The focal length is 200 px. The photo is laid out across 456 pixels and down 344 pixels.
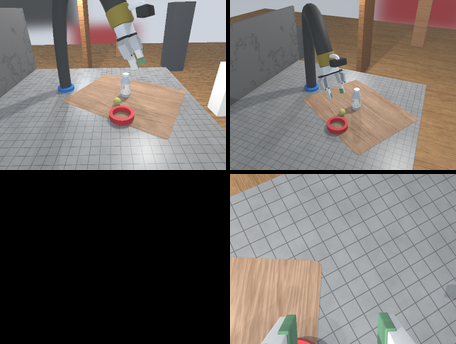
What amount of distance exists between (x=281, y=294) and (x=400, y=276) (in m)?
0.239

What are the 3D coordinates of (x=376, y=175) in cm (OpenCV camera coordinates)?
(7.9, -19.6, 45.8)

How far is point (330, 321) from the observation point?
0.370 meters

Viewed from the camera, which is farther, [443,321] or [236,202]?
[236,202]

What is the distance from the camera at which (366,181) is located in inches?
17.80

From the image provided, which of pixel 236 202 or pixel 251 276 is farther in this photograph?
pixel 236 202

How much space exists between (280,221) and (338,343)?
270 millimetres

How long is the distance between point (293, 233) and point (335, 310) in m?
0.179

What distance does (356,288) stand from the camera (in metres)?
0.387

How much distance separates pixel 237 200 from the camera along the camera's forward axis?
0.425 meters

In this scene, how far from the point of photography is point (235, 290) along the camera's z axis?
375 millimetres

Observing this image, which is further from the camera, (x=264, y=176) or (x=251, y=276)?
(x=264, y=176)

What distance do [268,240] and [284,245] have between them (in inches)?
1.41

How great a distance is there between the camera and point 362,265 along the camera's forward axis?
40.0 centimetres

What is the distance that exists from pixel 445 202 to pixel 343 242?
0.256 meters

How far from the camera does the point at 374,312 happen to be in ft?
1.237

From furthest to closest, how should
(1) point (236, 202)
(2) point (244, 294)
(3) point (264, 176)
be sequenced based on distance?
(3) point (264, 176) > (1) point (236, 202) > (2) point (244, 294)

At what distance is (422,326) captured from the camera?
37.5 centimetres

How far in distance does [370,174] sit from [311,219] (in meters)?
0.179

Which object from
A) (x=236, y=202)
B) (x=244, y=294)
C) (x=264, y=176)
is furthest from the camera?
(x=264, y=176)

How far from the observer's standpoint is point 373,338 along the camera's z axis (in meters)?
0.365

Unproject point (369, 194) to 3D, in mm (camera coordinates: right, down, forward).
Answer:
(61, -147, 444)

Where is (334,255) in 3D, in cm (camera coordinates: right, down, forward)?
(-1.7, -0.7, 40.3)
